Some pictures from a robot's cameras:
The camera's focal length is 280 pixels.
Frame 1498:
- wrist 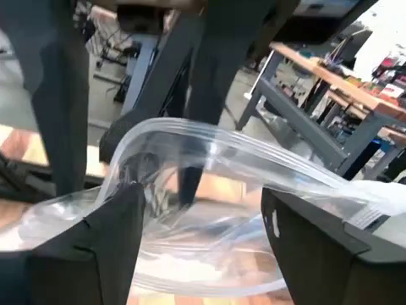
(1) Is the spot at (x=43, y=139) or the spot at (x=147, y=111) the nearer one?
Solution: The spot at (x=43, y=139)
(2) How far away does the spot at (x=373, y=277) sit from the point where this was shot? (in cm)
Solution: About 5.7 cm
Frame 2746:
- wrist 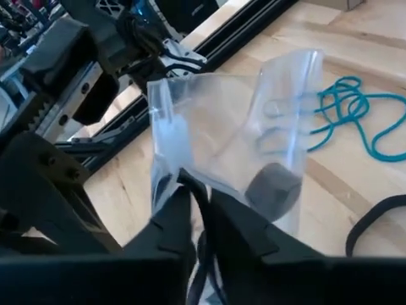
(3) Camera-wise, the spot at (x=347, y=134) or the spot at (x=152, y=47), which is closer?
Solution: The spot at (x=347, y=134)
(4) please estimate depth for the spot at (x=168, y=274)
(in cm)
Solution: About 3.5 cm
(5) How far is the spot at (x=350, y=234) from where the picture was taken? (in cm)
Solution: About 21.4 cm
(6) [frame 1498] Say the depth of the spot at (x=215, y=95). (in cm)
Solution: About 9.1 cm
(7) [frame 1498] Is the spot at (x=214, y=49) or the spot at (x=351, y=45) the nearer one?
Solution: The spot at (x=214, y=49)
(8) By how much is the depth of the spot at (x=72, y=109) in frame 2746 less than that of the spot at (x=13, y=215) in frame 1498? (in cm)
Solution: 23.1 cm
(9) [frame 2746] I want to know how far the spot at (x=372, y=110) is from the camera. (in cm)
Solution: About 26.9 cm
